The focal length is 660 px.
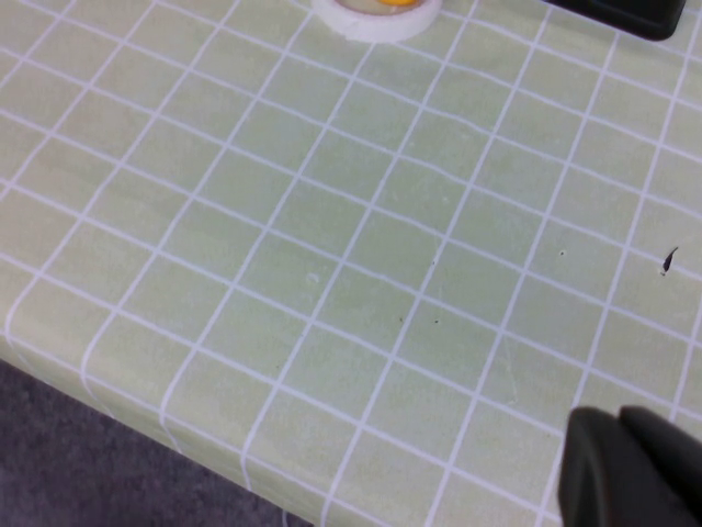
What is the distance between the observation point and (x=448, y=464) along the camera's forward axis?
340 mm

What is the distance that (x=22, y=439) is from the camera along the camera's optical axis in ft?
3.506

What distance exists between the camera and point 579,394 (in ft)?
1.174

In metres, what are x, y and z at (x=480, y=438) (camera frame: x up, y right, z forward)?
(-0.083, 0.069, 0.346)

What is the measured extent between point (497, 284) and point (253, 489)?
176mm

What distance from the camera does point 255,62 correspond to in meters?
0.433

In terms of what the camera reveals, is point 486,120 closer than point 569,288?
No

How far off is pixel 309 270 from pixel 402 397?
88 millimetres

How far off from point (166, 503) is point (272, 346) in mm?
789

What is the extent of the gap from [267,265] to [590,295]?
0.185 m

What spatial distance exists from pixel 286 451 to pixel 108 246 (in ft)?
0.505

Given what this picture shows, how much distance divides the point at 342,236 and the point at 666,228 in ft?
0.635

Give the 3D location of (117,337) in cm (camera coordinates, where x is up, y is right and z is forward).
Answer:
(-3.2, -12.3, 35.8)

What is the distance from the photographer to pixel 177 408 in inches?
13.63

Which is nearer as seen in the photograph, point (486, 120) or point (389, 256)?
point (389, 256)

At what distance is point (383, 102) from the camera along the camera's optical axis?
1.398 feet

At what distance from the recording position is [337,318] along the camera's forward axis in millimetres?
368

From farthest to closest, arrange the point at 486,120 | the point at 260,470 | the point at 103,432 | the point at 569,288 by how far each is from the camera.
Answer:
the point at 103,432 → the point at 486,120 → the point at 569,288 → the point at 260,470

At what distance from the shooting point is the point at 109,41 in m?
0.433

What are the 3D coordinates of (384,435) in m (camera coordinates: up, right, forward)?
(-0.081, 0.019, 0.344)

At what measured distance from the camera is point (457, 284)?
14.93 inches

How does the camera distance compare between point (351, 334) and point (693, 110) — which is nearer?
point (351, 334)

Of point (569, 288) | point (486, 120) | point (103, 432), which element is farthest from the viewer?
point (103, 432)
